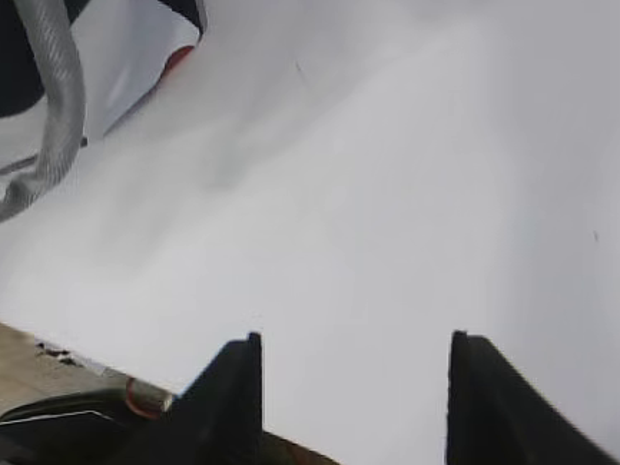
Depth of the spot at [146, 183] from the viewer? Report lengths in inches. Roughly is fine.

17 inches from the camera.

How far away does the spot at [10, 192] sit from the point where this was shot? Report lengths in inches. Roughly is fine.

Looks like 14 inches.

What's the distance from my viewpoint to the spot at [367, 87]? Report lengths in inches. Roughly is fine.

Its depth is about 17 inches.

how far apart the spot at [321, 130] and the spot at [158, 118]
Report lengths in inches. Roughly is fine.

Estimated: 4 inches.

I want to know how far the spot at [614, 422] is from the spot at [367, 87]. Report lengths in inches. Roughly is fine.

Around 9 inches.

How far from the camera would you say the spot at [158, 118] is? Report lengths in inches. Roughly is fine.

Around 17 inches.

